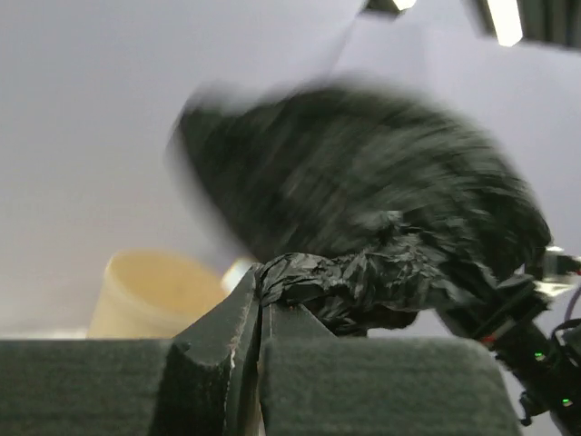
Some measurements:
Question: If I'm looking through this camera, how far away is the beige trash bin located at x=154, y=293 in cm? Number only.
Answer: 82

Question: Compute the depth of the point at x=135, y=272 in camera coordinates. Answer in cm. Number only.
Answer: 77

Question: Please tell me whether the point at x=119, y=18 or the point at x=507, y=144 is farther from the camera.
Answer: point at x=507, y=144

